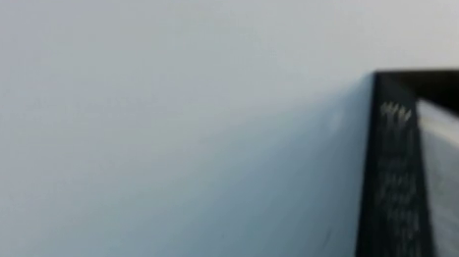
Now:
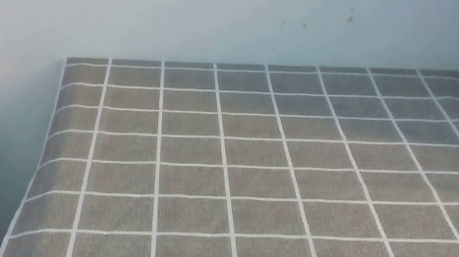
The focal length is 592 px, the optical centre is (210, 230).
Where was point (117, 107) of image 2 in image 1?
out of view
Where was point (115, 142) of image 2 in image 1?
out of view
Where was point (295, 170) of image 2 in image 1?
out of view
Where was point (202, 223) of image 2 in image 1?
out of view
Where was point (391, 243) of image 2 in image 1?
out of view
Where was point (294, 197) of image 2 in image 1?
out of view
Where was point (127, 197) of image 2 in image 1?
out of view
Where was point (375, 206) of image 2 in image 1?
out of view
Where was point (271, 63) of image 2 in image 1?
out of view
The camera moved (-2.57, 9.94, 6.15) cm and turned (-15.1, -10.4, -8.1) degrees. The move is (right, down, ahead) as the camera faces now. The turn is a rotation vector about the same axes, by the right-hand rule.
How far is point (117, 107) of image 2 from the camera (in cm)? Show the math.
Match in image 1: out of view, so can't triangulate
Depth by eye ~ 49.5 cm
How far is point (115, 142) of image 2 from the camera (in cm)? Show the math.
Match in image 1: out of view, so can't triangulate
Depth by eye ~ 44.9 cm
